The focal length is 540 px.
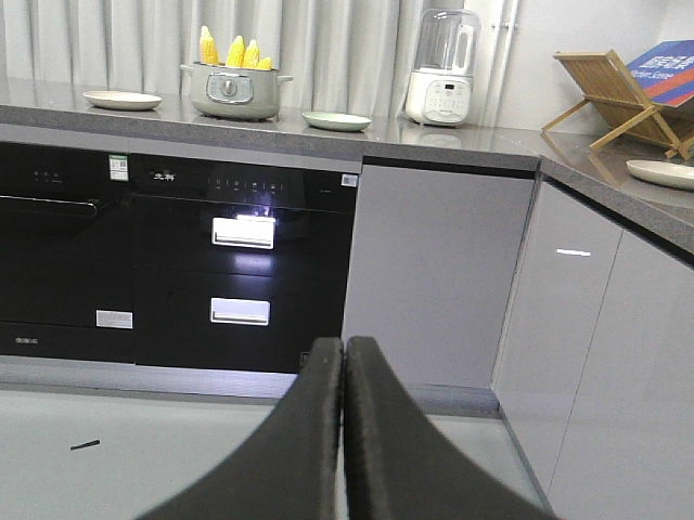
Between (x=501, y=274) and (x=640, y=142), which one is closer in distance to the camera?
(x=501, y=274)

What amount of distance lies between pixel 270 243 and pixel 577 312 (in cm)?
77.9

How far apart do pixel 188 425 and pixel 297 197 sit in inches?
28.01

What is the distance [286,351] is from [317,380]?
5.059 ft

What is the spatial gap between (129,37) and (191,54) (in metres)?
0.206

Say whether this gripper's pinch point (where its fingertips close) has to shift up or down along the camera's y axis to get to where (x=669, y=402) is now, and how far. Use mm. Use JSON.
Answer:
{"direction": "down", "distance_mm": 216}

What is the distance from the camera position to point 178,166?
1386 mm

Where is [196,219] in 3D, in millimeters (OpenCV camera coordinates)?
(-401, -62, 1439)

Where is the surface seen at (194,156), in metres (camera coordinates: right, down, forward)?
(-0.388, -0.219, 1.375)

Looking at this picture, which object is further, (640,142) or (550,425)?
(640,142)

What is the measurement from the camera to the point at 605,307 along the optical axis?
1074 millimetres

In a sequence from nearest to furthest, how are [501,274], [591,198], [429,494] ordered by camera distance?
[429,494] → [591,198] → [501,274]

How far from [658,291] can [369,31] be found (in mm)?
1378

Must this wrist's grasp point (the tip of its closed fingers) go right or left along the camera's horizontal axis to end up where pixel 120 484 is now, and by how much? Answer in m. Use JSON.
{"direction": "left", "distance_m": 0.541}

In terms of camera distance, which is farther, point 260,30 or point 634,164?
point 260,30

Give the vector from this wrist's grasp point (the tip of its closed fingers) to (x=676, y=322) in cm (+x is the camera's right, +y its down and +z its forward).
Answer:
(50.3, 9.2, 71.4)

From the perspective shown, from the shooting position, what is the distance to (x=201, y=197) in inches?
55.75

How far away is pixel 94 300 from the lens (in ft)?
4.935

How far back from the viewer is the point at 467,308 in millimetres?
1575

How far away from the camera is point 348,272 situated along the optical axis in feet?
4.953

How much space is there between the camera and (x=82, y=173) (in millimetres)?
1386

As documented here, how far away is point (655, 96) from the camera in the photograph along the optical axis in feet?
5.251

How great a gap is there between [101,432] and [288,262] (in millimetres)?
675

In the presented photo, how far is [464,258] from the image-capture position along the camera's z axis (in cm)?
151.7

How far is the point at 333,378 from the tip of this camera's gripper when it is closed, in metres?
0.025

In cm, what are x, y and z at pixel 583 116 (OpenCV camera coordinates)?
(86.2, -46.1, 198.4)

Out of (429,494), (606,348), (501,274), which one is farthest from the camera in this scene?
(501,274)
